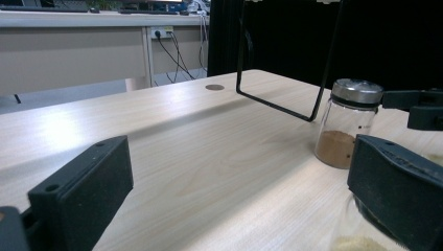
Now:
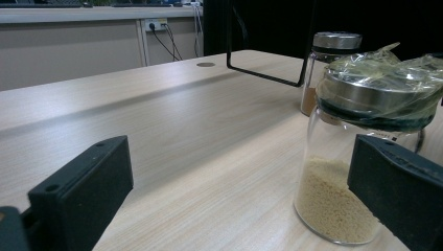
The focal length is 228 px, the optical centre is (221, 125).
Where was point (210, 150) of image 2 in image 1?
[226, 204]
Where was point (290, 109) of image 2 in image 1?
[304, 151]
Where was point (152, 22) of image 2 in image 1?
[157, 30]
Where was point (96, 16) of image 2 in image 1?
[103, 22]
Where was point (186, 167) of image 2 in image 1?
[203, 228]
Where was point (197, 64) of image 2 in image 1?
[206, 86]
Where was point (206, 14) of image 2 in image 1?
[212, 23]
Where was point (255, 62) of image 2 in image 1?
[264, 86]
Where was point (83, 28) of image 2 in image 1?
[88, 34]
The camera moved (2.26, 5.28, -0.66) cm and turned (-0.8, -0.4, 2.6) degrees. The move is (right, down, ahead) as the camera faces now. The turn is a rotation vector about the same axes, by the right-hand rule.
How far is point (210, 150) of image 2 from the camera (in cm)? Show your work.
Same point in image 1: (226, 204)
Lens distortion: small
Corrected for the turn = (226, 204) rotated by (0.8, 0.4, -2.6) degrees = (231, 200)
Shift in y = 200 − 150 = 50 px
Pixels from centre = 200 − 125 = 75 px
Depth = (focal length × move down − pixels from centre × move ahead) ÷ shift = (228 × 5.28 − 75 × (-0.66)) ÷ 50 = (1203.84 − (-49.5)) ÷ 50 = 1253.34 ÷ 50 = 25.1 cm
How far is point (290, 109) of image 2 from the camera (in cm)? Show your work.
Same point in image 1: (304, 151)
Lens distortion: small
Corrected for the turn = (304, 151) rotated by (0.8, 0.4, -2.6) degrees = (307, 144)
Shift in y = 144 − 109 = 35 px
Pixels from centre = 144 − 125 = 19 px
Depth = (focal length × move down − pixels from centre × move ahead) ÷ shift = (228 × 5.28 − 19 × (-0.66)) ÷ 35 = (1203.84 − (-12.54)) ÷ 35 = 1216.38 ÷ 35 = 34.8 cm
